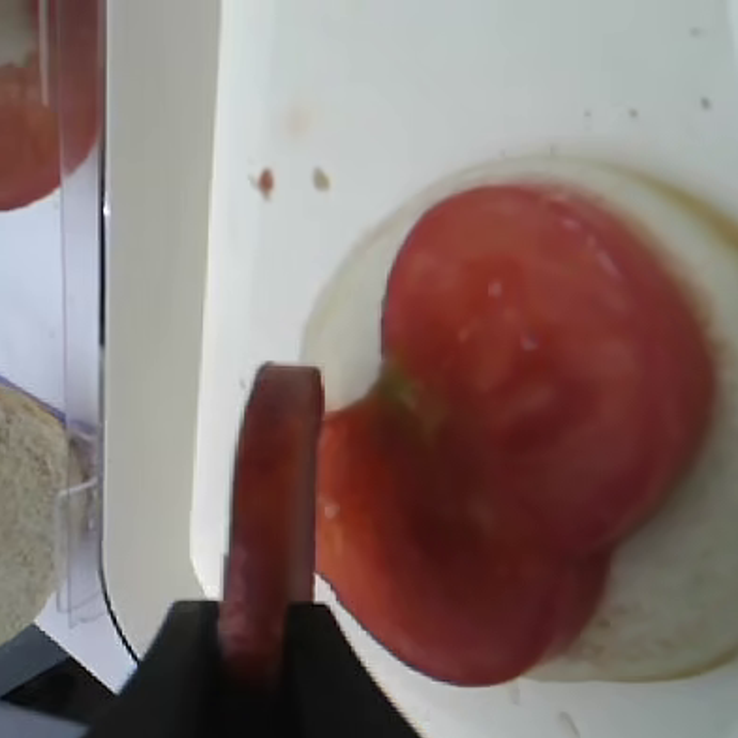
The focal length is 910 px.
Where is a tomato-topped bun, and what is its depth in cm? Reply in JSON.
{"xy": [581, 464], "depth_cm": 13.7}
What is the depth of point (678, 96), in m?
0.136
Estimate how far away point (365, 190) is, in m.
0.180
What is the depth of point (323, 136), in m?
0.183
